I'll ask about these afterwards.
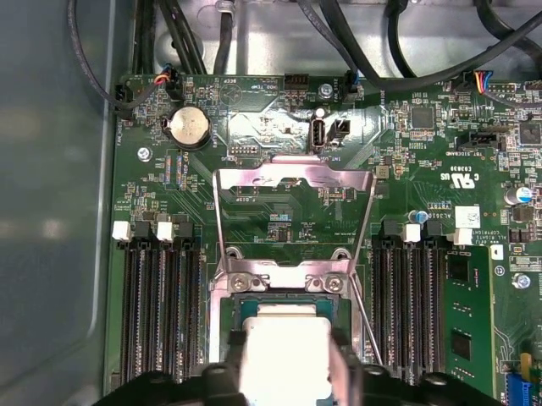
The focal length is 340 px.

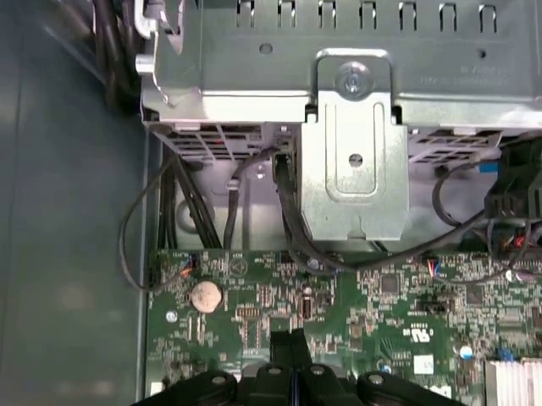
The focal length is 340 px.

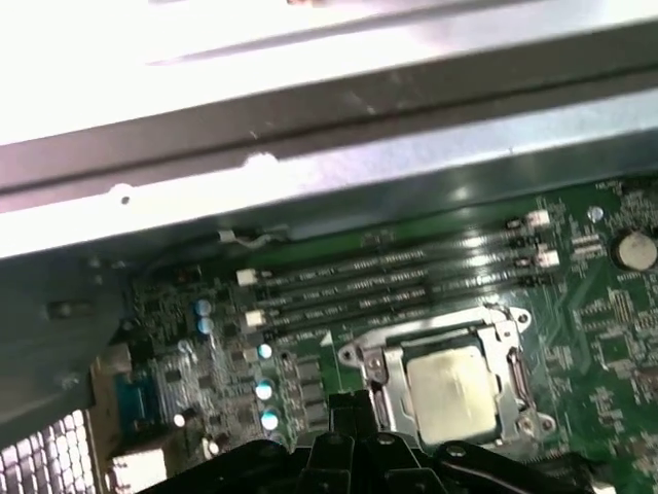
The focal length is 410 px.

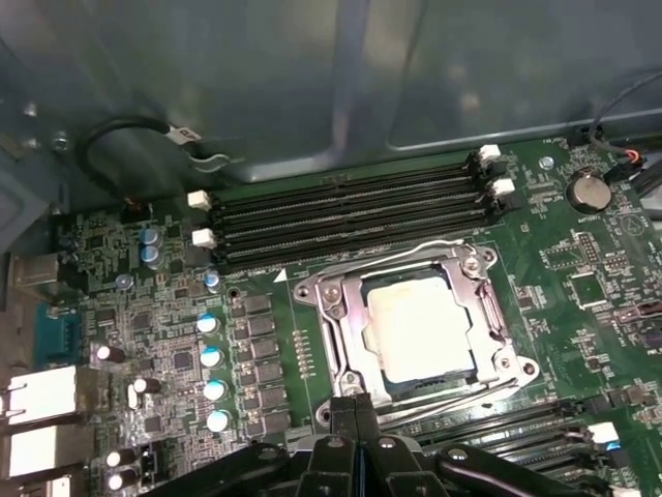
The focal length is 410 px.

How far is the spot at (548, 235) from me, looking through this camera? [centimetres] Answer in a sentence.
The camera's distance to the spot at (548, 235) comes out to 21.2 cm.

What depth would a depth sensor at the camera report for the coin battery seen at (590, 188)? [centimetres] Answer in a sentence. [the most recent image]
By my estimate, the coin battery seen at (590, 188) is 21.6 cm from the camera.

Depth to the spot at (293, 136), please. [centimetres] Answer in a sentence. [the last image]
In camera coordinates, the spot at (293, 136) has a depth of 19.4 cm.

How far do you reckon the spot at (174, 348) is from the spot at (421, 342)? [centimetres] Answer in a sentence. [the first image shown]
Measured point to point, the spot at (174, 348) and the spot at (421, 342) are 12.2 cm apart.

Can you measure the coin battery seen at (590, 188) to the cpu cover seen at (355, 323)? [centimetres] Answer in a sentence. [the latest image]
The coin battery seen at (590, 188) and the cpu cover seen at (355, 323) sit about 14.6 cm from each other.

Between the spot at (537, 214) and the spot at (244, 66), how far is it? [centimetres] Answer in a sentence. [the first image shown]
As the crow flies, the spot at (244, 66) to the spot at (537, 214) is 17.8 cm.

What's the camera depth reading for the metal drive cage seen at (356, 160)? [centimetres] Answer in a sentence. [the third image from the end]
The camera's distance to the metal drive cage seen at (356, 160) comes out to 15.1 cm.

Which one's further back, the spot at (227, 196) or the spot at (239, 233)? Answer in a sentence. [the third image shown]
For the spot at (227, 196) versus the spot at (239, 233), the deeper object is the spot at (239, 233).

